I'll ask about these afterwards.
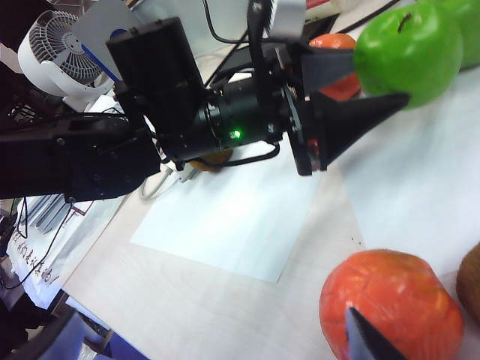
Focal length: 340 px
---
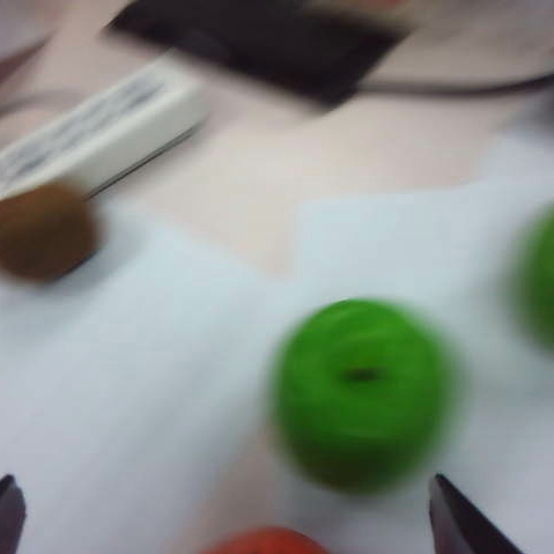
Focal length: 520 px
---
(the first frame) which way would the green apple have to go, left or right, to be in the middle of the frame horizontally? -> Left
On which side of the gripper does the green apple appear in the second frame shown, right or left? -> Right
